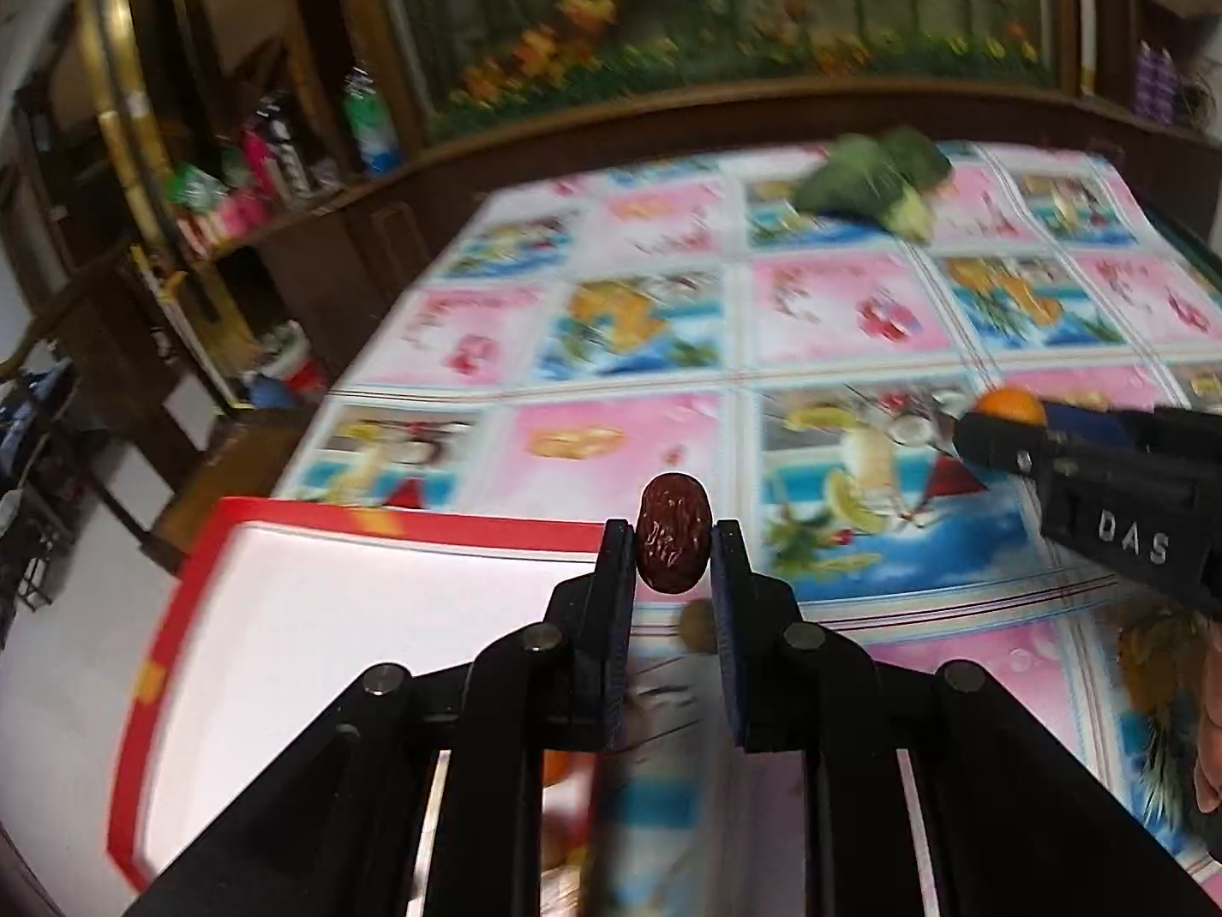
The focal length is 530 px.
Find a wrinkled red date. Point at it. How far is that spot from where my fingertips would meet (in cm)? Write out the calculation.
Where the fingertips would meet: pixel (672, 537), depth ≈ 13.1 cm
Wrinkled red date: pixel (675, 512), depth ≈ 11.7 cm
Forward = object depth - fingertip depth = 11.7 - 13.1 = -1.4 cm
Right of the fingertips ≈ 0.1 cm
Down from the fingertips ≈ -0.9 cm
Distance = √(forward² + right² + down²) = √((-1.4)² + 0.1² + (-0.9)²) = 1.7 cm
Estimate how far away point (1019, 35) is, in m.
0.898
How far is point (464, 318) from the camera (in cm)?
40.6
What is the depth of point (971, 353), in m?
0.283
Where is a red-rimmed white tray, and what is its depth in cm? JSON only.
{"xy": [290, 597], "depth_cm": 21.3}
